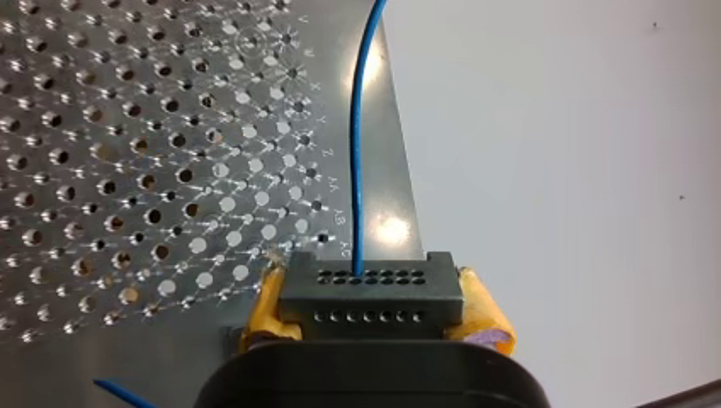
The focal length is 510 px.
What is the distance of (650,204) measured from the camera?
1.314 ft

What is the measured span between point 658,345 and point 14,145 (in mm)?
459

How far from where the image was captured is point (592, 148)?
38.6cm

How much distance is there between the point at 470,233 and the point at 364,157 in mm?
100

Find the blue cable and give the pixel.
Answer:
[357,153]

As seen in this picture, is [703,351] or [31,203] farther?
[703,351]

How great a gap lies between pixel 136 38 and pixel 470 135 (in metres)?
0.22

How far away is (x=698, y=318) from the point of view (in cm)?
41.5

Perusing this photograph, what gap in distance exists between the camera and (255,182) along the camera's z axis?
29.7cm

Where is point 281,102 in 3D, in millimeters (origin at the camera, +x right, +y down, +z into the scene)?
(-48, -68, 301)

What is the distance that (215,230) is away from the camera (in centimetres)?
29.1

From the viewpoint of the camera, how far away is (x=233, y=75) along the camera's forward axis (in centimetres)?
29.5

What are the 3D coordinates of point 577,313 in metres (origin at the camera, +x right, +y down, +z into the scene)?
(0.161, 0.072, 0.386)

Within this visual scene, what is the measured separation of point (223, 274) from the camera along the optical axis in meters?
0.29

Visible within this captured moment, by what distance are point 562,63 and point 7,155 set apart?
358 mm

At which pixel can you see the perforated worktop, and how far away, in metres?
(128, 153), 0.281 metres

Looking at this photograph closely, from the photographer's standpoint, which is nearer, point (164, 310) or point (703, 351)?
point (164, 310)

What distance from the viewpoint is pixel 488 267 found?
14.40 inches

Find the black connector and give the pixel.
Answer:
[373, 288]

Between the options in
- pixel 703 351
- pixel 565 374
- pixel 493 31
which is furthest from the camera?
pixel 703 351
